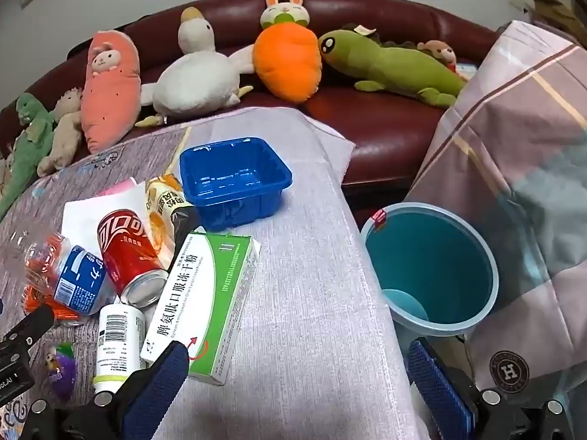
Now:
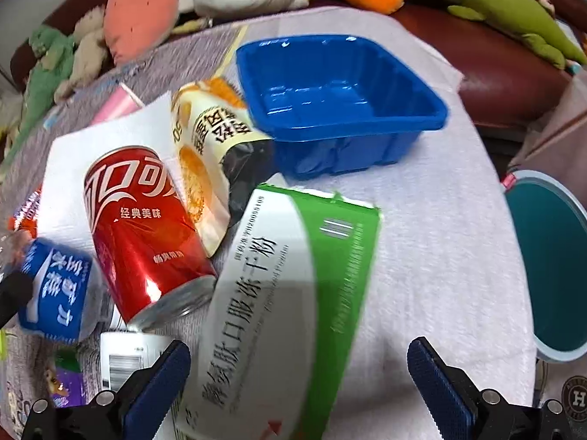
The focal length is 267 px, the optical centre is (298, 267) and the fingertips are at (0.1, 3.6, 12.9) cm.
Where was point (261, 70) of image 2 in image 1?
[194, 167]
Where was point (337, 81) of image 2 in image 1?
[243, 169]
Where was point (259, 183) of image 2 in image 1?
[191, 231]
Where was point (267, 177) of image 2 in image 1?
[195, 228]
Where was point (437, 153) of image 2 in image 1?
[300, 205]
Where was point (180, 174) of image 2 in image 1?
[149, 228]
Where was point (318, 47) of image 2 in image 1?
[229, 148]
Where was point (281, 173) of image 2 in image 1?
[203, 226]
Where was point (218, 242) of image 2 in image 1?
[169, 262]
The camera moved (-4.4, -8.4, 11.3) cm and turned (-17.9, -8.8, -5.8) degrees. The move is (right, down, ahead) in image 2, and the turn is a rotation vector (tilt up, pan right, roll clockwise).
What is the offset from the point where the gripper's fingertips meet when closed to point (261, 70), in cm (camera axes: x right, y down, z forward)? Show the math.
Same point in image 1: (194, 167)
Lens distortion: too large to triangulate
Depth by eye ≈ 17.9 cm
Right of the camera ≈ -3.1 cm
Down from the camera ≈ -16.7 cm
Offset = (right, down, depth) - fingertips = (-3.1, -16.7, 17.9) - (0.1, 3.6, 12.9) = (-3.2, -20.3, 5.0) cm
Is that point where the fingertips would close? no
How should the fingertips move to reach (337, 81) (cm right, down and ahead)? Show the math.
Same point in image 1: (243, 169)
Lens distortion: too large to triangulate
Depth by eye ≈ 20.4 cm
Right of the camera ≈ 3.7 cm
Down from the camera ≈ -17.5 cm
Offset = (right, down, depth) - fingertips = (3.7, -17.5, 20.4) - (0.1, 3.6, 12.9) = (3.6, -21.1, 7.5) cm
Is that point where the fingertips would close? no
